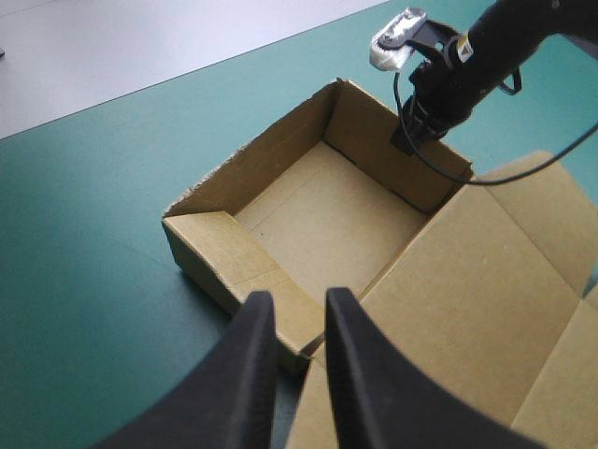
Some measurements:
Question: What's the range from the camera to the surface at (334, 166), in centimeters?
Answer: About 62.8 centimeters from the camera.

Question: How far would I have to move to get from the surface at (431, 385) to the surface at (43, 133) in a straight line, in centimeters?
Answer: Straight line: 68.9 centimeters.

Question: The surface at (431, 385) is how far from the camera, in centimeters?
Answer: About 7.4 centimeters from the camera.

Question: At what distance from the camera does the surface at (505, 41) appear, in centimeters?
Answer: 40.3 centimeters from the camera.

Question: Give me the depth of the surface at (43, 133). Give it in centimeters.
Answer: Depth: 64.4 centimeters.

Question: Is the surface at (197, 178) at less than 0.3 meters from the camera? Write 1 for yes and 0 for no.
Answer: 0

